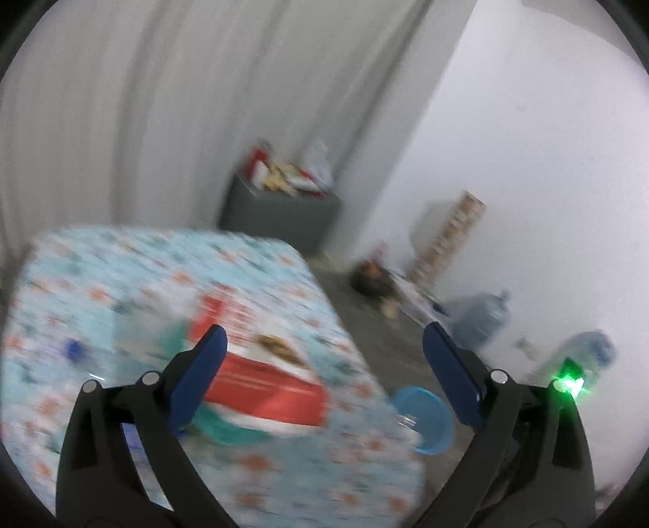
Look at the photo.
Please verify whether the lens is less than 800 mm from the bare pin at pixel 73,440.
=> I can't see the bare pin here.
How distant is the spot at 401,61 from the spot at 534,228 (mm)?
=> 1270 mm
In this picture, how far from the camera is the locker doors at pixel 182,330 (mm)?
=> I can't tell, because I don't see any locker doors.
Which of the spot at 523,155 or the spot at 459,368 is the shorter distance from the camera?
=> the spot at 459,368
Looking at this photo, is the spot at 311,114 farther from the camera than the light-blue flowered tablecloth at pixel 122,276?
=> yes
